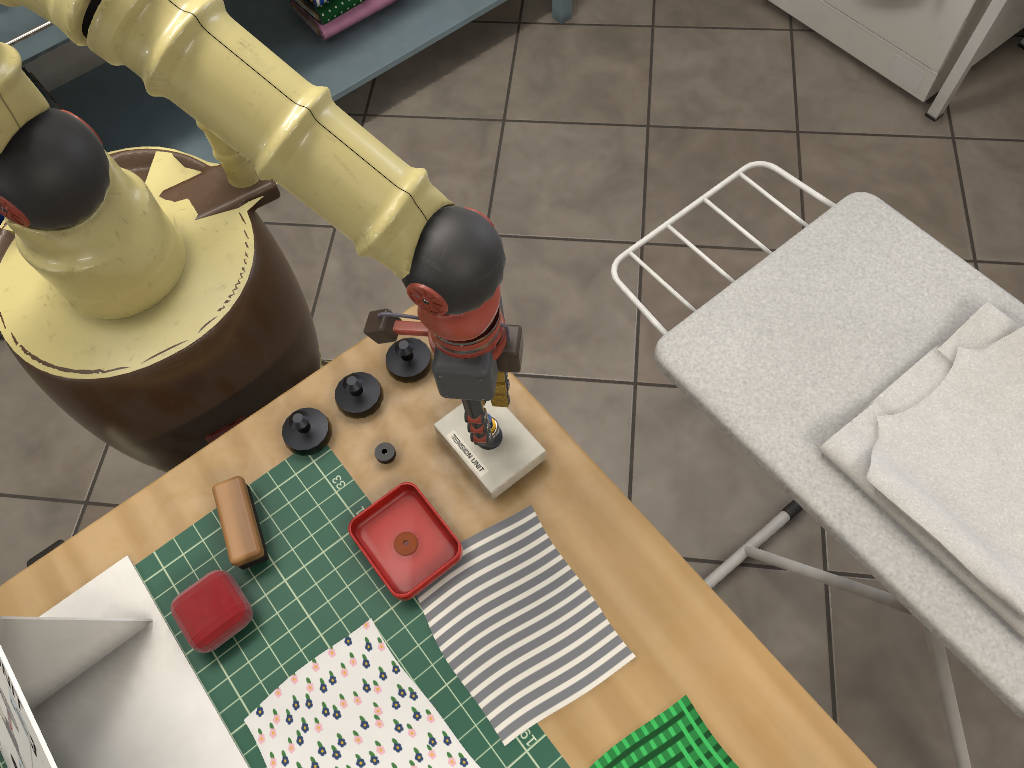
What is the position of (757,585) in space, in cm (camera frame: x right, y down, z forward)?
(51.1, 41.9, 168.3)

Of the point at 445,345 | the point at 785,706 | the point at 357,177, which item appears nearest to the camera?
the point at 357,177

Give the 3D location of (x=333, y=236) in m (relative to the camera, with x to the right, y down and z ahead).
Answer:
(-0.480, -0.396, 2.174)

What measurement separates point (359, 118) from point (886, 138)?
1.483 metres

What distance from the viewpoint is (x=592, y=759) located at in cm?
79.2

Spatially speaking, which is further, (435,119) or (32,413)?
(435,119)

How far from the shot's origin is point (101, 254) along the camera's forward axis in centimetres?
91.7

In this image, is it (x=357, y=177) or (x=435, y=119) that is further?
(x=435, y=119)

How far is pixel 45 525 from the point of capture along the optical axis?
1840mm

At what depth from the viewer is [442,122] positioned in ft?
7.682

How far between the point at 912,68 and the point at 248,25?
6.075 ft

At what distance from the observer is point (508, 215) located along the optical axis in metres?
2.170

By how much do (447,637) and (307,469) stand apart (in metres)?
0.260

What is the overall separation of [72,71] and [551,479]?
2089 mm

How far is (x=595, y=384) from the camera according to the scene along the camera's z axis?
6.304ft

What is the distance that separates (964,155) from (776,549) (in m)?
1.251

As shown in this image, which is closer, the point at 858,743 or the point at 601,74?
the point at 858,743

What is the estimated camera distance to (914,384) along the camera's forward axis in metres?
0.904

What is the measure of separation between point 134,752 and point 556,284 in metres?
1.476

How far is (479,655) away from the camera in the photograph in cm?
84.3

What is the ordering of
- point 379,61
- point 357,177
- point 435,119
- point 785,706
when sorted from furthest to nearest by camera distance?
point 435,119 > point 379,61 > point 785,706 > point 357,177

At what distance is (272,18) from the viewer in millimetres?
2309

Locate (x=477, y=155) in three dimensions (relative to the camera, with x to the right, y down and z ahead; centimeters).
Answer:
(-9.7, -64.2, 227.5)
